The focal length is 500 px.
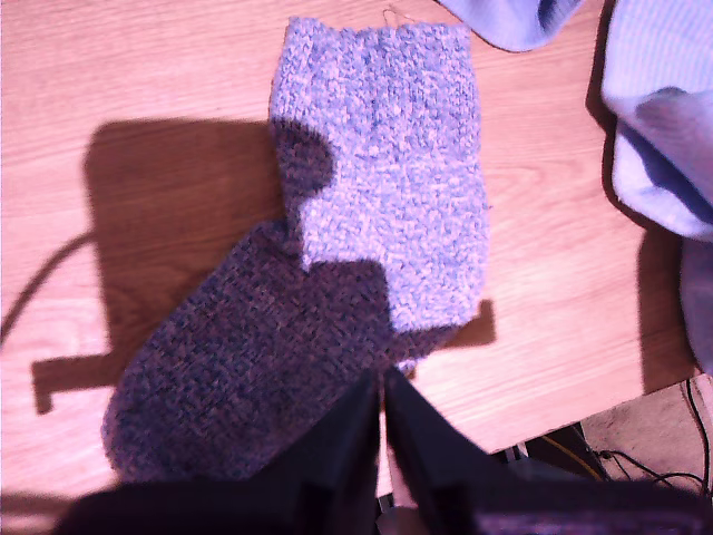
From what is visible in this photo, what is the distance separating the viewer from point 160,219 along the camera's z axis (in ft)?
0.65

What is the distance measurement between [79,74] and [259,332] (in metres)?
0.12

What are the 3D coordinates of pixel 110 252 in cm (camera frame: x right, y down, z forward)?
(-9.7, -0.8, 19.4)

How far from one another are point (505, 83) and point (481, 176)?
49 mm

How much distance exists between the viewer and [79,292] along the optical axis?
0.19 meters

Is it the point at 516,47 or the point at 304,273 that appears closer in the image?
the point at 304,273

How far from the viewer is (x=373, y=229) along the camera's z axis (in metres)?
0.20

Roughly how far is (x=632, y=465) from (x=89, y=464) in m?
1.18

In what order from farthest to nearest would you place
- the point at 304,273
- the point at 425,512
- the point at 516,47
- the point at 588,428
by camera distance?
the point at 588,428, the point at 516,47, the point at 304,273, the point at 425,512

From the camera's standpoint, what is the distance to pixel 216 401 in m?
0.19

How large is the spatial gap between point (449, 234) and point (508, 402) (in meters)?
0.08

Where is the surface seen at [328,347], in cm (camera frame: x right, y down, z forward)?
(-1.5, 3.0, 20.3)

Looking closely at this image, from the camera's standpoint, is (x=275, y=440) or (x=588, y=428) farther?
(x=588, y=428)

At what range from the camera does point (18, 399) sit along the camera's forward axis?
0.18 metres

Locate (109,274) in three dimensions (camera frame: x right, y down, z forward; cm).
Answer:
(-9.7, 0.0, 19.3)

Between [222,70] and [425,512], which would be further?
[222,70]

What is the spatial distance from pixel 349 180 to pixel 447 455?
5.28 inches

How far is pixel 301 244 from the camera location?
7.73 inches

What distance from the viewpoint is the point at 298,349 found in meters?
0.20

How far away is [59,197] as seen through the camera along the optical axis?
0.624ft

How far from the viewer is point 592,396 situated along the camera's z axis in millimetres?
236

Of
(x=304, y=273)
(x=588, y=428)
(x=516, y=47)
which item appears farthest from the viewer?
(x=588, y=428)

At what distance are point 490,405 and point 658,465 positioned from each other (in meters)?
1.12
